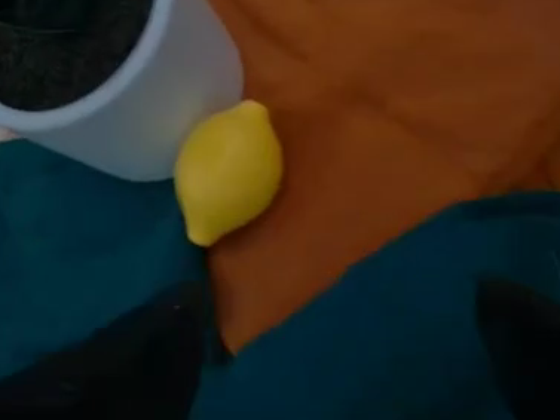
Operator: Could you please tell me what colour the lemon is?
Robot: Yellow
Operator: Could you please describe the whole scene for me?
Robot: A lemon rests beside a pot on overlapping pieces of fabric in two different colours. The pot is partly cut off at the upper left, and dark, blurry gripper fingers show at the lower left and right. The lighting is rather dim.
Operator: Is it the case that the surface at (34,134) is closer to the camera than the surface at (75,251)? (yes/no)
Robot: yes
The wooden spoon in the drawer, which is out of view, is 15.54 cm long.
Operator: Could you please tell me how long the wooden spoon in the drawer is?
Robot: The wooden spoon in the drawer is 15.54 cm long.
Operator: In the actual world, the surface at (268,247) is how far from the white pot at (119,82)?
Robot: 88mm
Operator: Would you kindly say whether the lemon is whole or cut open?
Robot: The lemon is whole.
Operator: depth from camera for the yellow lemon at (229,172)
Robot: 195mm
